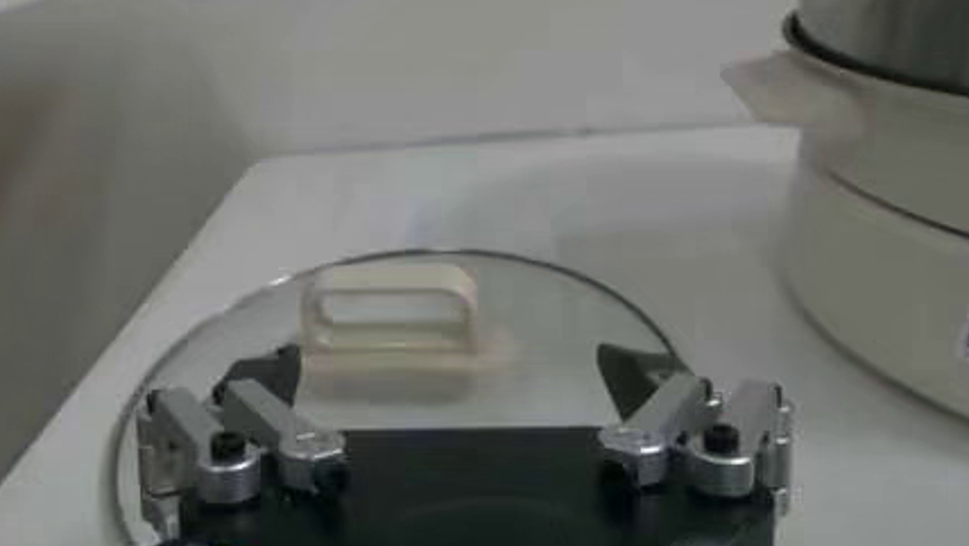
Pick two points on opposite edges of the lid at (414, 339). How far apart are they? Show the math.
Real size ≈ 27.7 cm
Edges: (174, 344), (663, 335)
Size in the image = √((663 − 174)² + (344 − 335)²) = 489 px
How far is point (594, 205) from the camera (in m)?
0.552
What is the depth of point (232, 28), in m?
0.683
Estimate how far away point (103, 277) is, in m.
0.787
